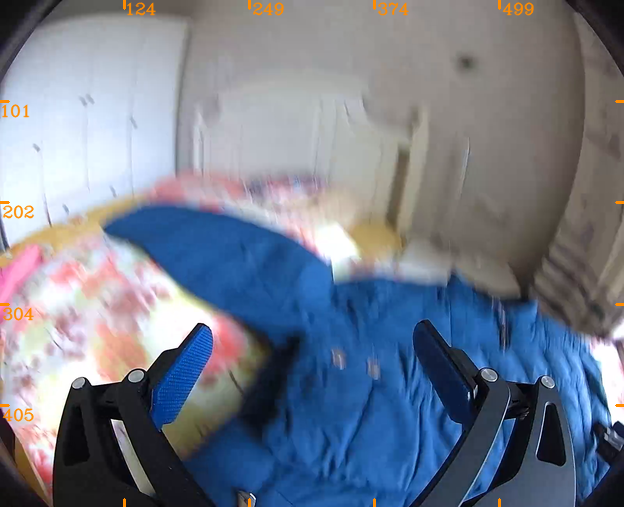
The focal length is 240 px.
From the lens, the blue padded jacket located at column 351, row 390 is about 20 centimeters away.
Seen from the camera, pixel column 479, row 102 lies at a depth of 65 centimeters.
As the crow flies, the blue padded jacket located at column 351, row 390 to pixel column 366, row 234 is 77 centimeters.
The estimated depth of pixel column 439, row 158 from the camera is 85 centimeters.
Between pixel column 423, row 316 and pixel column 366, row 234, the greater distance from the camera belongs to pixel column 366, row 234.
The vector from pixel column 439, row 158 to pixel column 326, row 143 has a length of 52 centimeters.
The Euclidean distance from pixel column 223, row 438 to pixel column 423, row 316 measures 27 centimeters.
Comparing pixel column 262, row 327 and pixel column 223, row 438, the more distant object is pixel column 262, row 327.
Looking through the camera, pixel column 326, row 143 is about 104 centimeters away.
